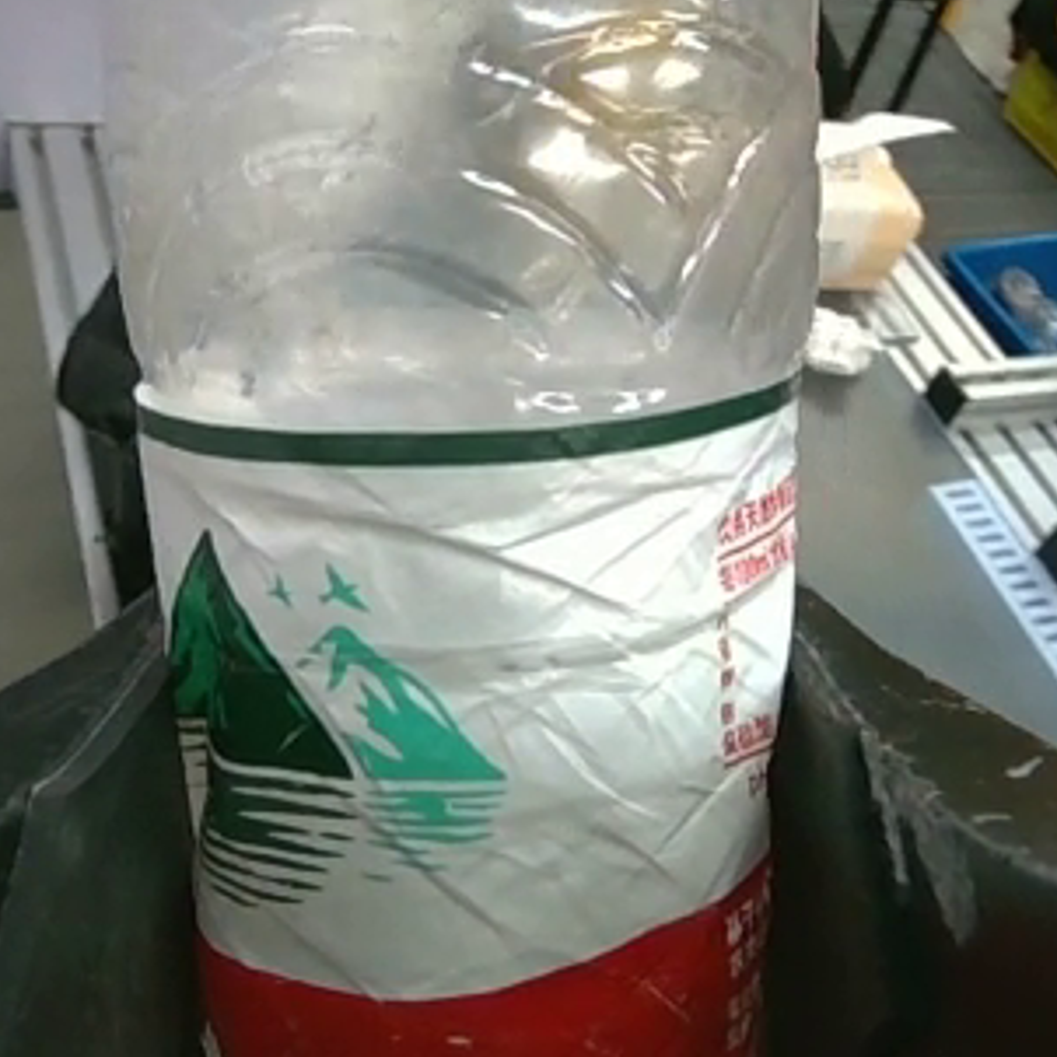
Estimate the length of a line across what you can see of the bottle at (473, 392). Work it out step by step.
True size ≈ 4.9 cm
Opposite edges: (141, 392), (792, 392)
Size in pixels = 792 - 141 = 651 px
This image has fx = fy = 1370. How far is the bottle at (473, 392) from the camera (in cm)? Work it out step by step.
Distance from the camera = focal length × true size / size in pixels = 1370 × 4.9 / 651 = 10.3 cm
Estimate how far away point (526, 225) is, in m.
0.10
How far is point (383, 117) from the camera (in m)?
0.10
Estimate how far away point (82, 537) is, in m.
0.62
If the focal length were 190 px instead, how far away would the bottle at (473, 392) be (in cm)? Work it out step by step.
Distance from the camera = focal length × true size / size in pixels = 190 × 4.9 / 651 = 1.4 cm
